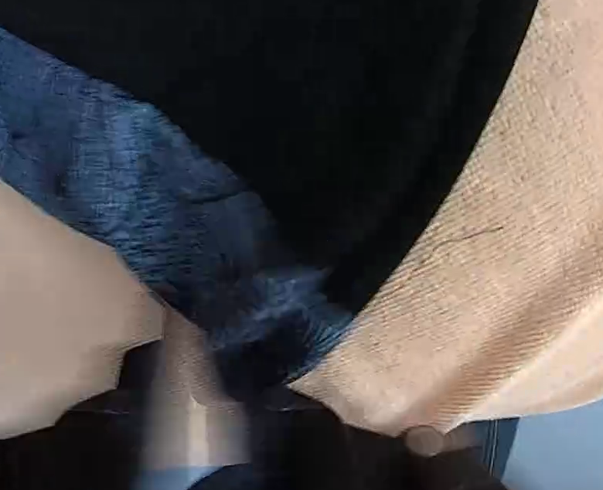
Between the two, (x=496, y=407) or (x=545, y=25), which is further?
(x=496, y=407)

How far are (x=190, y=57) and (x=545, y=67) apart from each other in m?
0.094

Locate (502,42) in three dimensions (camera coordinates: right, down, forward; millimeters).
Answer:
(49, -44, 98)

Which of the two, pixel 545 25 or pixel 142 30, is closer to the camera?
pixel 545 25

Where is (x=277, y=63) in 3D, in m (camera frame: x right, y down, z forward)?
(-0.005, -0.046, 0.116)

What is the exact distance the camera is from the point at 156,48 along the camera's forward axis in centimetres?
12.4

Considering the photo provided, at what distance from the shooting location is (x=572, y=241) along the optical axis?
0.105 metres

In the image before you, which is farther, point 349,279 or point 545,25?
point 349,279

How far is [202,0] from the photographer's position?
11.9 cm

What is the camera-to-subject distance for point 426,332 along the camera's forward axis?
0.413ft

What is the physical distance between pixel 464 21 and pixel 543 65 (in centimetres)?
2.2

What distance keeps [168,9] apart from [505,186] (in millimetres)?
104

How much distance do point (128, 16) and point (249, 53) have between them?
43 mm

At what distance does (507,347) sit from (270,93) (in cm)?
9.3

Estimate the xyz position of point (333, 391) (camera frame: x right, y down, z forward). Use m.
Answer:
(0.011, 0.045, 0.142)

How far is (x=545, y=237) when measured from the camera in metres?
0.107

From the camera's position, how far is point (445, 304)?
121 millimetres

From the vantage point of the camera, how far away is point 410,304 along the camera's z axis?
12.4 cm

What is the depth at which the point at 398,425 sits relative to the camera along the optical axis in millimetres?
139

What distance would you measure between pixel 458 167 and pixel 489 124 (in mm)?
13

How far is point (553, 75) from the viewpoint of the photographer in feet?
0.312
